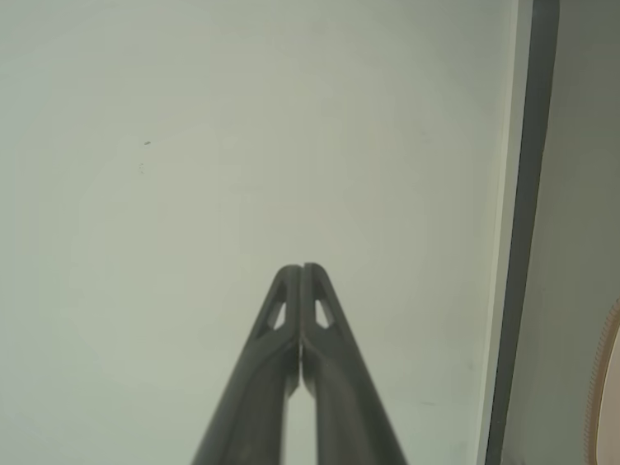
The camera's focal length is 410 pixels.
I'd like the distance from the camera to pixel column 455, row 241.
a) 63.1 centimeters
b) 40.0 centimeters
a) 63.1 centimeters
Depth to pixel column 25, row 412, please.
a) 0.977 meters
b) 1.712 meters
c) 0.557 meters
c) 0.557 meters
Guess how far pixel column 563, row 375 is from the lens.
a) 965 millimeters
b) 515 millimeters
b) 515 millimeters
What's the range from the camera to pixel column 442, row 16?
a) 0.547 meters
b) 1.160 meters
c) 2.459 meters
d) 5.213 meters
a) 0.547 meters
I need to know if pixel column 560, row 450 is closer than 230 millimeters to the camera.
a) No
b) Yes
a) No
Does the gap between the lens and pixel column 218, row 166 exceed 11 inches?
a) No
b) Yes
b) Yes
